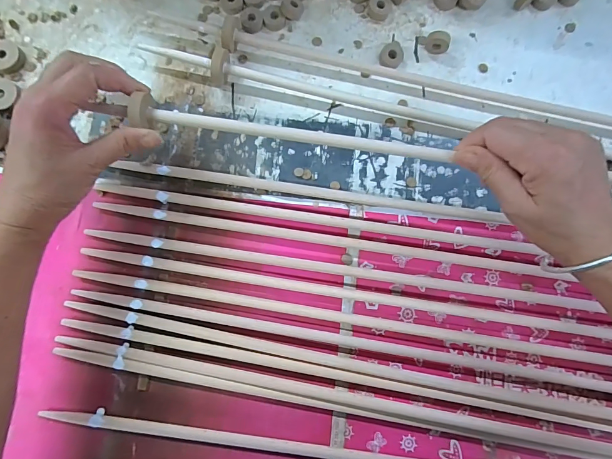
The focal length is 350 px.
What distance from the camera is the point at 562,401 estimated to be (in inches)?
13.21

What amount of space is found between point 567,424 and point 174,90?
516 mm

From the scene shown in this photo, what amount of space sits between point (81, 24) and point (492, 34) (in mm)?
447

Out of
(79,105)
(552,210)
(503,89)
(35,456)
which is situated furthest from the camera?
(503,89)

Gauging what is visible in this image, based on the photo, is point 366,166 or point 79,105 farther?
point 366,166

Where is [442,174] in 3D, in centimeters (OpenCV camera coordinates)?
(14.3, -5.7, 36.7)

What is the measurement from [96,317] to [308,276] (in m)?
0.208

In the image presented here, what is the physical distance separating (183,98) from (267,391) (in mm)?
308

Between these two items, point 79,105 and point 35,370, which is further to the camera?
point 35,370

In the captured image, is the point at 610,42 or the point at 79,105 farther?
the point at 610,42

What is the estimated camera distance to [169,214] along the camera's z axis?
345 millimetres

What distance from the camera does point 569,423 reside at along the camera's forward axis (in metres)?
0.335

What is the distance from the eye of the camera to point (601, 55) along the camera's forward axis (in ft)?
1.263

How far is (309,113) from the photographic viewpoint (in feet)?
1.226

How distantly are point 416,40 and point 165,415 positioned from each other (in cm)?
46.0

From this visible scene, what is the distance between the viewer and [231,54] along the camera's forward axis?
0.374 m

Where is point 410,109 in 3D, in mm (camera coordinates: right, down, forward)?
(111, -129, 374)

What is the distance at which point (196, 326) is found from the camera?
332 mm

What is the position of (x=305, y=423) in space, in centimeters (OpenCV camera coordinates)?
(0.0, 18.3, 33.1)

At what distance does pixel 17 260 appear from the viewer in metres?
0.248

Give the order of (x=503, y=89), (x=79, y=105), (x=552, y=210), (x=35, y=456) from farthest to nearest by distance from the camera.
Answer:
(x=503, y=89), (x=35, y=456), (x=79, y=105), (x=552, y=210)

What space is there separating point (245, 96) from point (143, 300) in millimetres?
232

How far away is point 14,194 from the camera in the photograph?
24.5 centimetres
